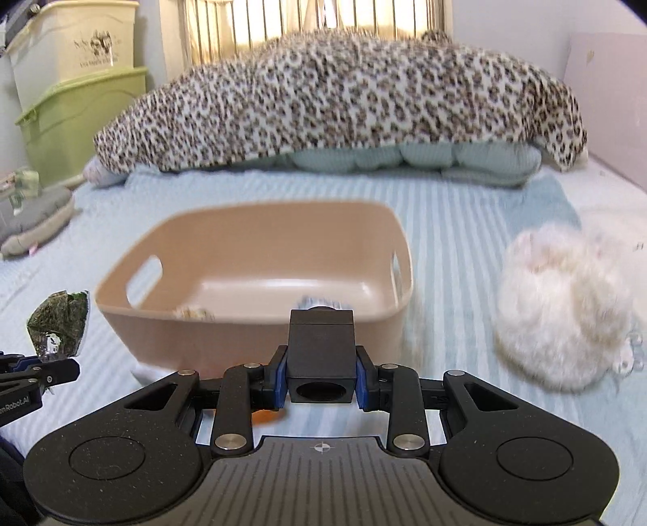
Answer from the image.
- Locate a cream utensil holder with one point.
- No cream utensil holder in view
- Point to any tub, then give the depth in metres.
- column 259, row 328, 0.19 m
